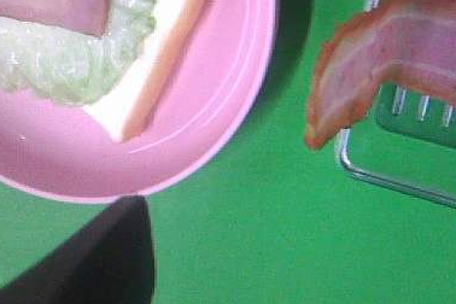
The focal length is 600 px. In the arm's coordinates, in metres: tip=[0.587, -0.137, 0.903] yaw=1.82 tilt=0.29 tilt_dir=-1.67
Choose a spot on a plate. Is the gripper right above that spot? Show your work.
Plate: at (45, 148)
Where the gripper would land: (400, 61)
Error right in the picture ~ -0.175 m
Error up in the picture ~ -0.056 m
Picture right, in the arm's axes = (cos(yaw), sin(yaw)) = (cos(1.82), sin(1.82)) = (-0.247, 0.969)
Picture up, in the arm's axes = (-sin(yaw), cos(yaw)) = (-0.969, -0.247)
Move = error right * picture right + error up * picture up = -0.175 * (-0.247, 0.969) + (-0.056) * (-0.969, -0.247) = (0.097, -0.156) m
New position = tip + move = (0.587, -0.137) + (0.097, -0.156) = (0.684, -0.293) m
Distance to move = sqrt(0.097**2 + (-0.156)**2) = 0.184 m
Lined up (within 0.02 m)? 0.184 >= 0.02, so no
